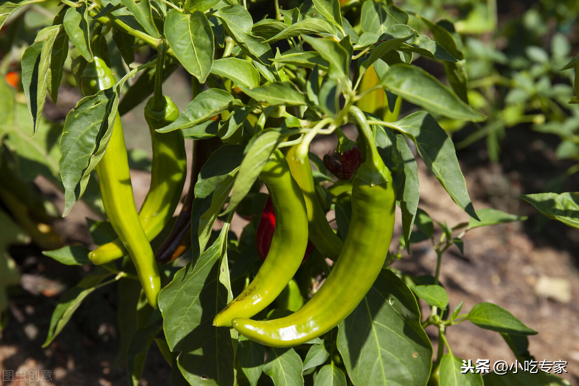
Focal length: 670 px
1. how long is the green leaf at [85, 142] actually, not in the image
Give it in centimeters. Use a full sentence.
The span of the green leaf at [85, 142] along its longest direction is 7.1 cm.
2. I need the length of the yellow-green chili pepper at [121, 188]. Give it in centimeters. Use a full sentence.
The estimated length of the yellow-green chili pepper at [121, 188] is 15.2 cm.
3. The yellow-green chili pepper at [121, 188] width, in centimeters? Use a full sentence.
The real width of the yellow-green chili pepper at [121, 188] is roughly 1.9 cm.
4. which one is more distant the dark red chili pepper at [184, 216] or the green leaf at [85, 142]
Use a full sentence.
Out of the dark red chili pepper at [184, 216] and the green leaf at [85, 142], the one further from the camera is the dark red chili pepper.
